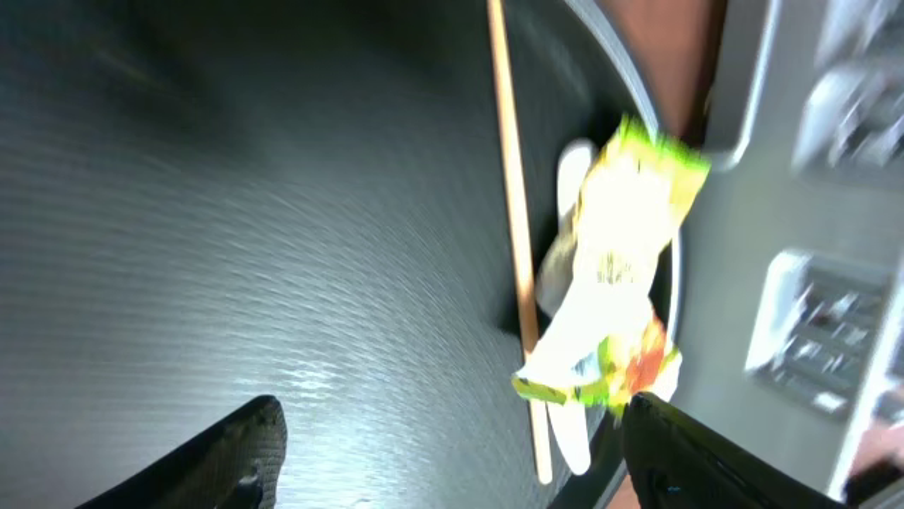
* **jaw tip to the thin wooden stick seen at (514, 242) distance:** 122 mm
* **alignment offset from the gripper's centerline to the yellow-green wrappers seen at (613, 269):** right 70 mm and down 22 mm
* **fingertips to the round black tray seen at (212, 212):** 112 mm
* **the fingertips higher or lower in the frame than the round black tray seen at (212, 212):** lower
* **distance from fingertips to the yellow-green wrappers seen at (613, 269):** 131 mm
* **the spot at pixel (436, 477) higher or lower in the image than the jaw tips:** lower
